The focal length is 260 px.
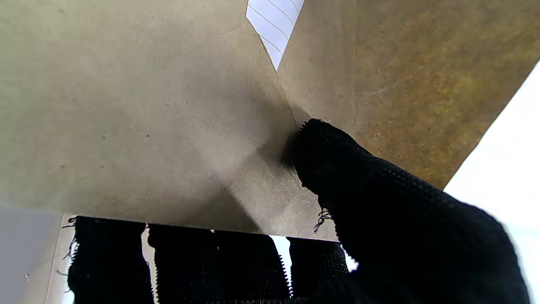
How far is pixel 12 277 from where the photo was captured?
312mm

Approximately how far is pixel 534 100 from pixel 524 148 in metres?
0.134

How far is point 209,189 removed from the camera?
8.3cm

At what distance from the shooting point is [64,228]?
0.399 meters

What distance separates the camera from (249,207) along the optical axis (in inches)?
3.56

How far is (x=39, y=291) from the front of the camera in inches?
14.59

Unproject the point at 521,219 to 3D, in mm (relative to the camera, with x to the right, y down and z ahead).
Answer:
(528, 142, 570)

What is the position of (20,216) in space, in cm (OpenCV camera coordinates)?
(-31.1, 8.0, 29.8)

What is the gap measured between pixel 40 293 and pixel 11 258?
0.111 m

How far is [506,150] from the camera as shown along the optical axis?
606mm

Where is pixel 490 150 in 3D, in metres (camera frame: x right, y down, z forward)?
(0.484, -0.003, 0.597)

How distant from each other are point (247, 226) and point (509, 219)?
705mm

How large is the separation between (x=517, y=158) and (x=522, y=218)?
0.428ft

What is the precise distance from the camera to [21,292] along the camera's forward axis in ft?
1.110

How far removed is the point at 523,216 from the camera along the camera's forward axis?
572 millimetres

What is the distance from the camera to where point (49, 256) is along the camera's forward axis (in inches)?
14.97
